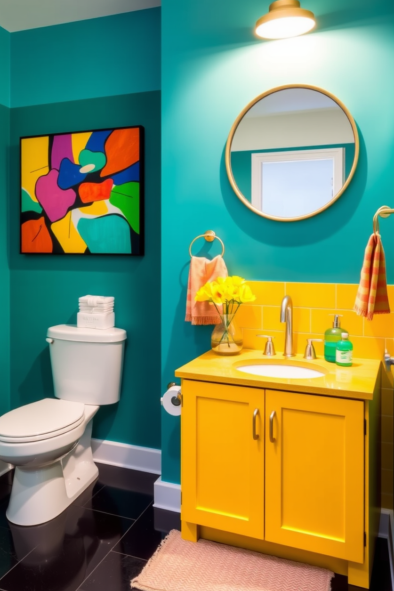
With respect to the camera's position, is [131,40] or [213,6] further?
[131,40]

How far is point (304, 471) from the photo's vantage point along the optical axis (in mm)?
1770

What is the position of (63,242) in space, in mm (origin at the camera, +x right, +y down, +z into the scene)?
(-805, -319, 2880)

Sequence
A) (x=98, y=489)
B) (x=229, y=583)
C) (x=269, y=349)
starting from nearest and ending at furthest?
(x=229, y=583), (x=269, y=349), (x=98, y=489)

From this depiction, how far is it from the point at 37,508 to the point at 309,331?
1.51 m

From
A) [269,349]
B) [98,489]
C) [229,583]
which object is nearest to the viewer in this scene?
[229,583]

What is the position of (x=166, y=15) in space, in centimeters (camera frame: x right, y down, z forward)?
(-15, -137, 233)

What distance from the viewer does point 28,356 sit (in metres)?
3.03

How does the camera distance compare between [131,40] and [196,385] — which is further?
[131,40]

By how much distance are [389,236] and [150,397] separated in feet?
5.07

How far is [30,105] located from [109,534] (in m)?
2.48

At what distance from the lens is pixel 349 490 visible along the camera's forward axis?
1700 millimetres

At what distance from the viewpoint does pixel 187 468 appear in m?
1.97

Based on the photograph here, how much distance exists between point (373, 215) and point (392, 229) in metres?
0.10

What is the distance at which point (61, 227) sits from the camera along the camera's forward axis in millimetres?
2880

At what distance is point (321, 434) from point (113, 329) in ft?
4.58

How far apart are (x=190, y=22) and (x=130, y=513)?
2.39 meters

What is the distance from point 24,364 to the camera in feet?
10.00

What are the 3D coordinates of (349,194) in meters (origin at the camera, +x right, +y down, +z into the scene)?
(0.67, -0.44, 2.08)

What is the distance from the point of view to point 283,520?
1816 mm

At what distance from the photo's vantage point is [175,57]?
7.65 ft

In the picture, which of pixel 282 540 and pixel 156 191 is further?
pixel 156 191

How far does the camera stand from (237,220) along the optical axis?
226 cm
